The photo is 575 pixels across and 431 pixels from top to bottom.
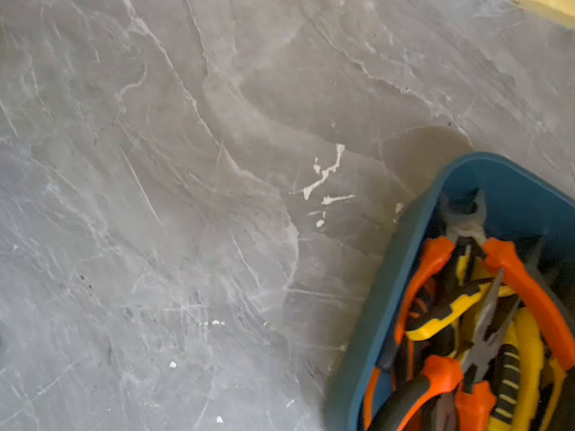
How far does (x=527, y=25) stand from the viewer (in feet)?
1.50

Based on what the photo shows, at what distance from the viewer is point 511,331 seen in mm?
259

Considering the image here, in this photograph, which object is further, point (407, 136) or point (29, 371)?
point (407, 136)

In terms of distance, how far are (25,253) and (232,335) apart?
0.16m

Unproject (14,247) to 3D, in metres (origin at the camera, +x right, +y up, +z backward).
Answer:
(-0.198, -0.021, -0.247)

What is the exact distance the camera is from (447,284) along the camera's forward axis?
0.896 feet

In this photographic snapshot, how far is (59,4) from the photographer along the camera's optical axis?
309mm

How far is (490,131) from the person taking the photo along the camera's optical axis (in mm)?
402

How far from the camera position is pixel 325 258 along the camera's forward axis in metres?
0.32

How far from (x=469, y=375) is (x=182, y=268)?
201 mm

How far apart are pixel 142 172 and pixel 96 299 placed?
99 mm

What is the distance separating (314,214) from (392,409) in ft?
0.49

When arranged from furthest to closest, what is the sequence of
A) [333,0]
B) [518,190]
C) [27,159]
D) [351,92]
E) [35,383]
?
1. [333,0]
2. [351,92]
3. [518,190]
4. [27,159]
5. [35,383]

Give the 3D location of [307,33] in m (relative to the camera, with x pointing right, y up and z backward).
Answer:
(0.015, 0.156, -0.373)

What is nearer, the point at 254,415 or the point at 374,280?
the point at 254,415

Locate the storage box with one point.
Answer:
[378,306]

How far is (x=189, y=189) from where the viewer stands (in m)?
0.30

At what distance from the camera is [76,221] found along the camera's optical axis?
265 mm
